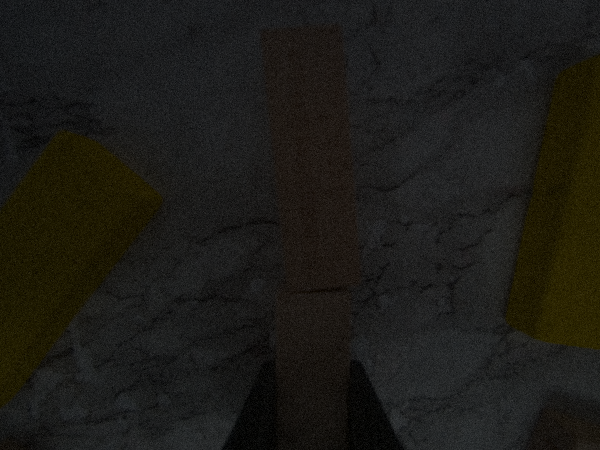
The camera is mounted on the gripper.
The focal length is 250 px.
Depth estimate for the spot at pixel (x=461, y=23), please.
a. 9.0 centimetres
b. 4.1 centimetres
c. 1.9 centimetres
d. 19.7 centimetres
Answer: a. 9.0 centimetres
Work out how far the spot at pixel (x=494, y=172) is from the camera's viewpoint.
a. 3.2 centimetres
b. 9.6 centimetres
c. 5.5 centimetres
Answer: b. 9.6 centimetres
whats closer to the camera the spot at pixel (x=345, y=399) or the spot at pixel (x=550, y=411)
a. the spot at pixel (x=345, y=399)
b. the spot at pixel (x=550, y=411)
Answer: a. the spot at pixel (x=345, y=399)
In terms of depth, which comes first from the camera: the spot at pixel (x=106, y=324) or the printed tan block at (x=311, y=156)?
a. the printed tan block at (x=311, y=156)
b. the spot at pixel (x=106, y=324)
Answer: a. the printed tan block at (x=311, y=156)
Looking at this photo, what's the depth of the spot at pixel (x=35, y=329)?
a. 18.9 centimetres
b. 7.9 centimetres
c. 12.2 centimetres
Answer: b. 7.9 centimetres
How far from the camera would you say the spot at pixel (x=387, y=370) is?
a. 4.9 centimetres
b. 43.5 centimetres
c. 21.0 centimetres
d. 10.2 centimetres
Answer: d. 10.2 centimetres
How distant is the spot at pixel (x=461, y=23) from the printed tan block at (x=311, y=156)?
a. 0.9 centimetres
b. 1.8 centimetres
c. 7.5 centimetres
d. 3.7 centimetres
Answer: c. 7.5 centimetres
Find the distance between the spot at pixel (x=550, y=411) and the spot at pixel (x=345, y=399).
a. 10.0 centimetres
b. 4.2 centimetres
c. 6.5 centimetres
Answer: a. 10.0 centimetres
